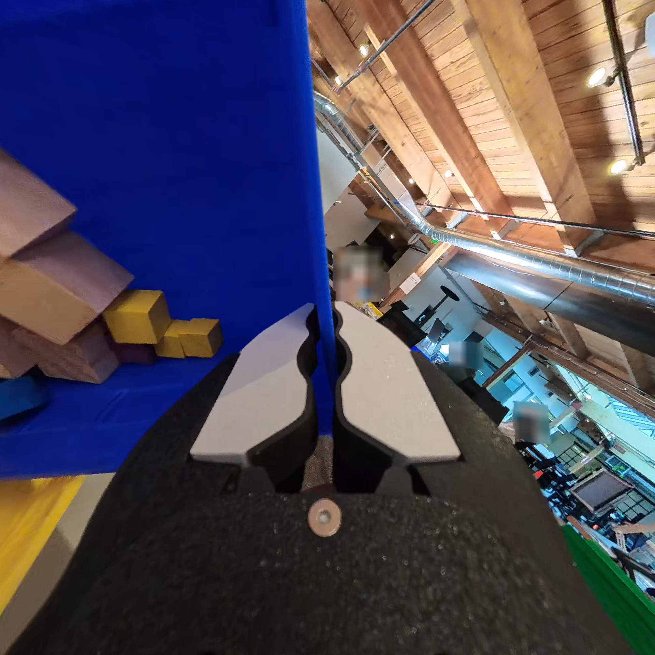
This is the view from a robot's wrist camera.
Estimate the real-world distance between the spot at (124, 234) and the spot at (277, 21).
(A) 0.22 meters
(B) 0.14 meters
(B)
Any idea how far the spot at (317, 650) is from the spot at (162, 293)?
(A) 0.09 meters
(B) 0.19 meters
(B)
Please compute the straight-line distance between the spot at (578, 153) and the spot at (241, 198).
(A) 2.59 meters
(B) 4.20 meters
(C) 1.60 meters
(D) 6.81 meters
(B)
